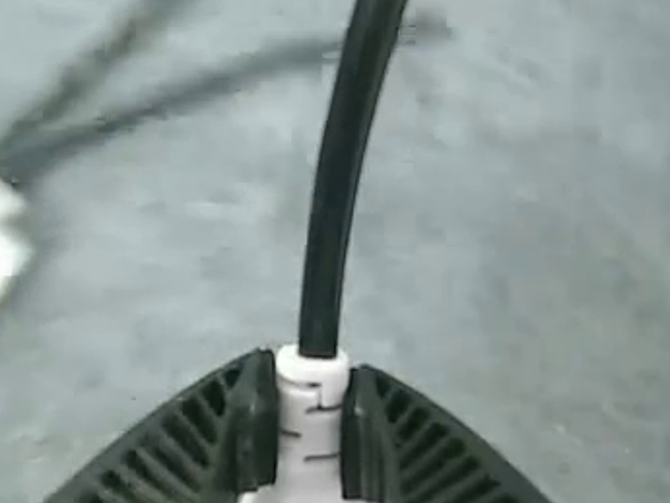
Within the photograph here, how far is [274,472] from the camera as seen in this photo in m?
0.123

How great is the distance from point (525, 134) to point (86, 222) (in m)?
0.124

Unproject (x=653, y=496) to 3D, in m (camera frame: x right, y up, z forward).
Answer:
(0.088, -0.067, 0.243)

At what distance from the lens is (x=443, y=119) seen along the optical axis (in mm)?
247

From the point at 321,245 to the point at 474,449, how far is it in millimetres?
34

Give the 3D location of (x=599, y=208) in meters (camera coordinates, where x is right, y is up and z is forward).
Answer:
(0.074, 0.012, 0.248)

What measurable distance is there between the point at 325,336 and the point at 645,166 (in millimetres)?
155

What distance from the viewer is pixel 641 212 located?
0.248 meters

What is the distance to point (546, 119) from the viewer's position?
248mm

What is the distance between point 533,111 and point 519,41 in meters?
0.020

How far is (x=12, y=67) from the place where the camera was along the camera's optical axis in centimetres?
24.3

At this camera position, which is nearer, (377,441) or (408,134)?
(377,441)

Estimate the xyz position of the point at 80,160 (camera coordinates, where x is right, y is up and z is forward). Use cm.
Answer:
(-7.0, 2.5, 24.2)

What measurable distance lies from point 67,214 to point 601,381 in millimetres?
154

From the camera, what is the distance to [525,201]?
24.7 centimetres

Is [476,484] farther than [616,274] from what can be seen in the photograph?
No

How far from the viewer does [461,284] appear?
0.803 feet

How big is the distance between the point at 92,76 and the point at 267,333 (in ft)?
0.281

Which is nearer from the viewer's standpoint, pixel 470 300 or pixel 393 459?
pixel 393 459

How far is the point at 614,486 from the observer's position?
243 millimetres

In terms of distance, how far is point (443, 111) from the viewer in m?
0.247
